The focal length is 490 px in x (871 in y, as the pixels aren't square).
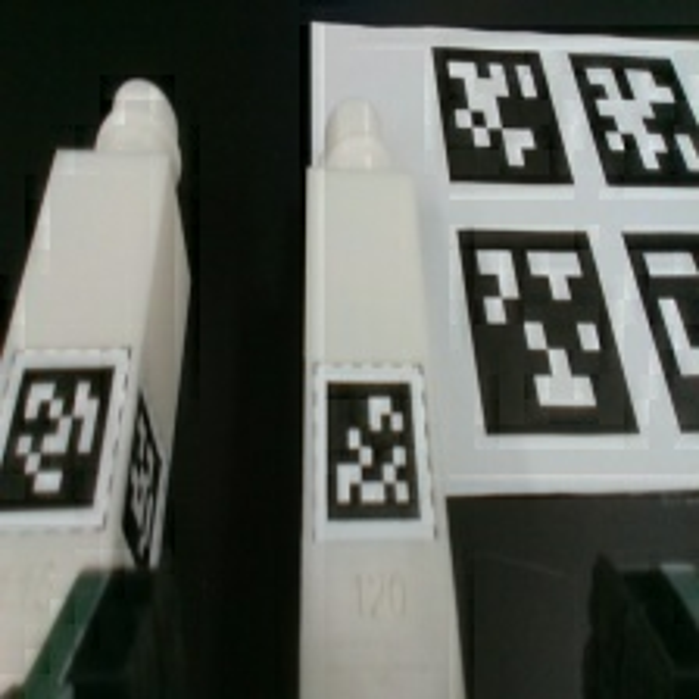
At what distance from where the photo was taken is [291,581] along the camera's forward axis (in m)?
0.130

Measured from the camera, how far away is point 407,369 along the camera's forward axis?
0.118 m

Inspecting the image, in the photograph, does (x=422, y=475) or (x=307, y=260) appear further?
(x=307, y=260)

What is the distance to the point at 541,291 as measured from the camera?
171 mm

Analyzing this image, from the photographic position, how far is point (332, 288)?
0.126m

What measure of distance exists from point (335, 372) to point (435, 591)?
0.036 meters

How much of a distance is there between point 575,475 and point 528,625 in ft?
0.106

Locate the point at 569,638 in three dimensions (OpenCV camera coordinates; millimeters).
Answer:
(56, 43, 128)

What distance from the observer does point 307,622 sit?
9.4 centimetres

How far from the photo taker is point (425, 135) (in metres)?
0.198

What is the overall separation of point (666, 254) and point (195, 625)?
0.571 ft

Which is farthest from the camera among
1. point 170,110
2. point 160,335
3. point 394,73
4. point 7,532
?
point 394,73

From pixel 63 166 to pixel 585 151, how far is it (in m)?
0.184

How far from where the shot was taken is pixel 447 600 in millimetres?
98

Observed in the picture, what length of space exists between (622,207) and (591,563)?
9.0 cm

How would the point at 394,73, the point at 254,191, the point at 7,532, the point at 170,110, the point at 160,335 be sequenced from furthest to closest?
the point at 394,73
the point at 254,191
the point at 170,110
the point at 160,335
the point at 7,532

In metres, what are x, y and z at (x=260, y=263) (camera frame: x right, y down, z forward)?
(-0.032, -0.016, 0.169)

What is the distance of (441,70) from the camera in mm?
214

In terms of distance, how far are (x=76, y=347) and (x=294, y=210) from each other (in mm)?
83

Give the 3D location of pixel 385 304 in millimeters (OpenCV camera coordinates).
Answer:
(8, -6, 125)

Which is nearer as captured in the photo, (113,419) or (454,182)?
(113,419)

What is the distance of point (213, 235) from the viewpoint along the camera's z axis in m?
0.173
